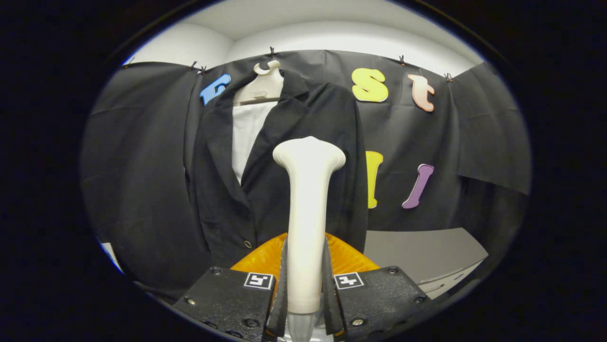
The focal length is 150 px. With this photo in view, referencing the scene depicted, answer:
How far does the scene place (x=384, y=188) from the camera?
688mm

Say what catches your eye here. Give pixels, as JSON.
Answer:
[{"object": "pale hanger", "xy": [262, 85]}]

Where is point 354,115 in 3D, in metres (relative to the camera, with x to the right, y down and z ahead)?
(0.096, -0.137, 0.281)

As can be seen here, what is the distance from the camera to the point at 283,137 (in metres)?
0.259

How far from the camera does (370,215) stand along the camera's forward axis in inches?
28.39

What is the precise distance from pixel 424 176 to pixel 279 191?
2.539ft

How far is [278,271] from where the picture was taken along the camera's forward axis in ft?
0.246

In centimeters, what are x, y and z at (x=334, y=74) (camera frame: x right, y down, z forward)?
(13.7, -59.6, 62.6)

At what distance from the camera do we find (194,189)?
12.91 inches

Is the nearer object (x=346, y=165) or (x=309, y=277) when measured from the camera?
(x=309, y=277)

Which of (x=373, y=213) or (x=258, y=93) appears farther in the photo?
(x=373, y=213)

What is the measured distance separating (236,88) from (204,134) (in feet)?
0.500

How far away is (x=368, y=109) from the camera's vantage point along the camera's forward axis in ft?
2.091

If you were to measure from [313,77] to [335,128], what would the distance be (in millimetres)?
616

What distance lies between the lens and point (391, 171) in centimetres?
66.8

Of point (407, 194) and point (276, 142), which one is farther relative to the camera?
point (407, 194)

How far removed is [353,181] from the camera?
282 millimetres

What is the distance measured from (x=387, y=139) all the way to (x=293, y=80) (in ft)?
1.833
